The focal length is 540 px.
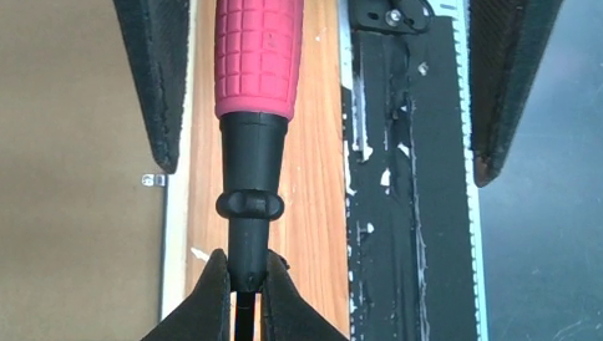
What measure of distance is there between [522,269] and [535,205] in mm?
61

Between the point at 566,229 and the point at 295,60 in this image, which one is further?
the point at 566,229

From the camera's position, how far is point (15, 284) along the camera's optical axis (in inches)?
12.58

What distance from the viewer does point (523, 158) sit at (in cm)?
51.3

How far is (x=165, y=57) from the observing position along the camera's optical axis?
114 mm

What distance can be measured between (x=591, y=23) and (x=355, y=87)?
0.291 meters

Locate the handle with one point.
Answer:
(258, 6)

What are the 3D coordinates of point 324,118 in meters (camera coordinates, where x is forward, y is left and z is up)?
(0.440, -0.017, 0.041)

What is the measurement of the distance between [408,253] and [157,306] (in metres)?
0.208

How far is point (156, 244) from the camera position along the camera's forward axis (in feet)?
1.179

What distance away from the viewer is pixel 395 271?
440 millimetres

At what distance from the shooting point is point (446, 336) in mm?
446

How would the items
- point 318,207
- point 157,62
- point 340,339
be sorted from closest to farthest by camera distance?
point 340,339 → point 157,62 → point 318,207

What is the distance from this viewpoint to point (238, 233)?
0.122 metres

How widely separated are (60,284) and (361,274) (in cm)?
22.5

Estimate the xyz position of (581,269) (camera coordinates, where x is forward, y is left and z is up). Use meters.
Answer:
(0.517, -0.257, -0.092)

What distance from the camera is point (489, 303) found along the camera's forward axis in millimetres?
469
